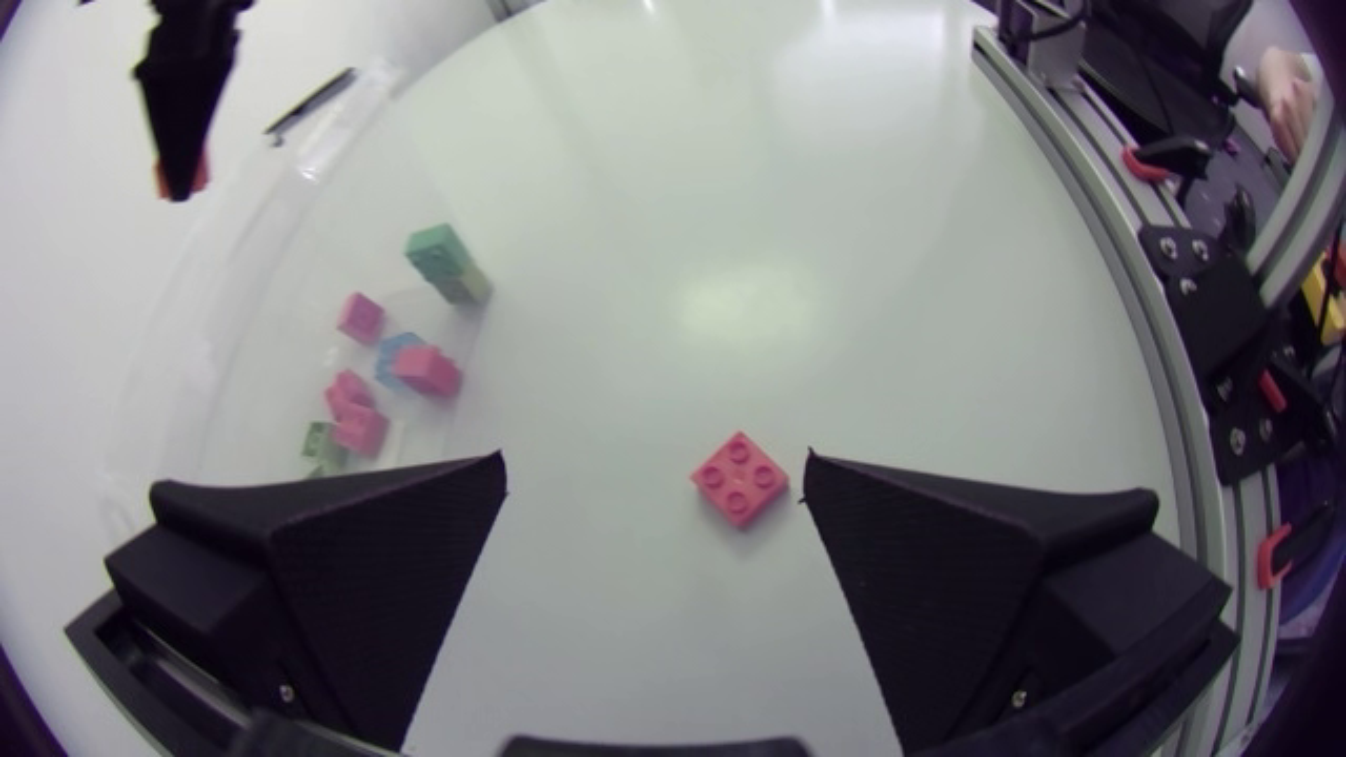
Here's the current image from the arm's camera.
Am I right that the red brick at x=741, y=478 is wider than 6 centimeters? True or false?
false
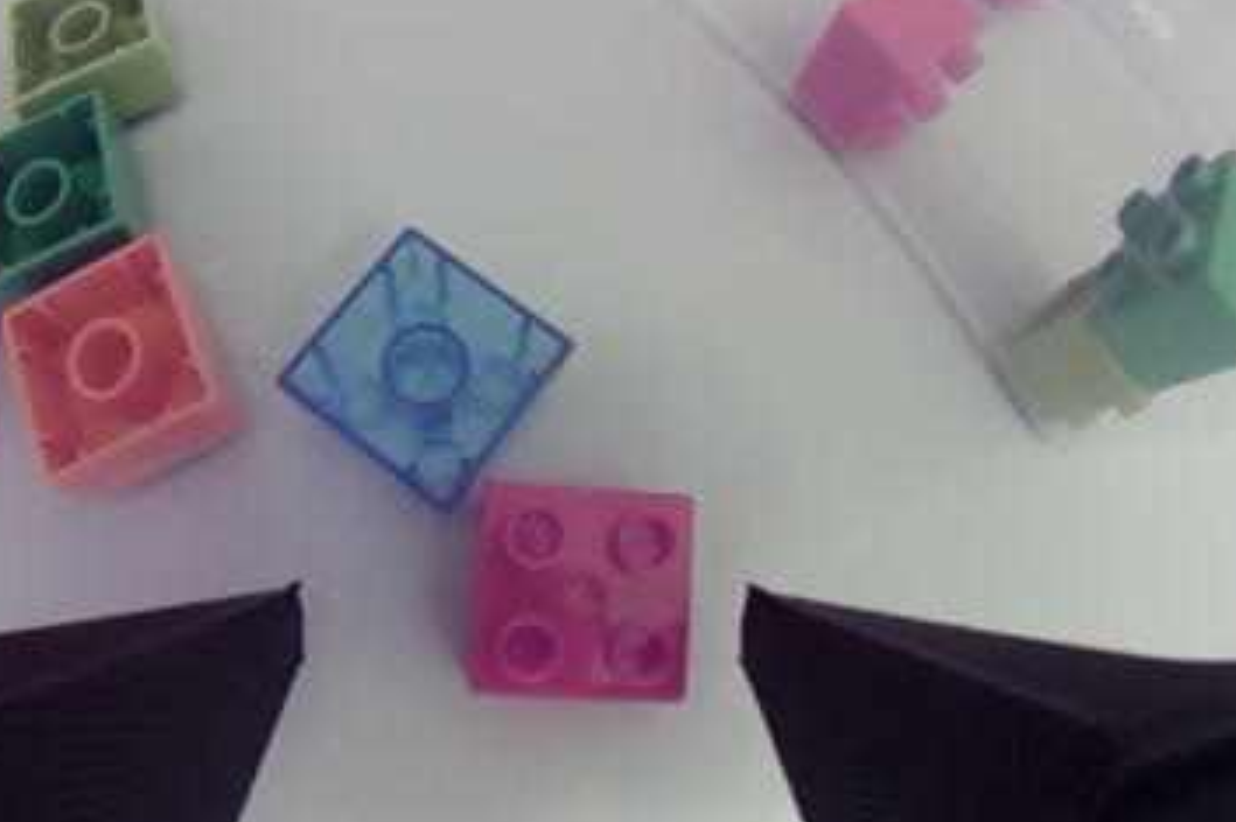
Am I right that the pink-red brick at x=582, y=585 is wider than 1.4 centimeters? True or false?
true
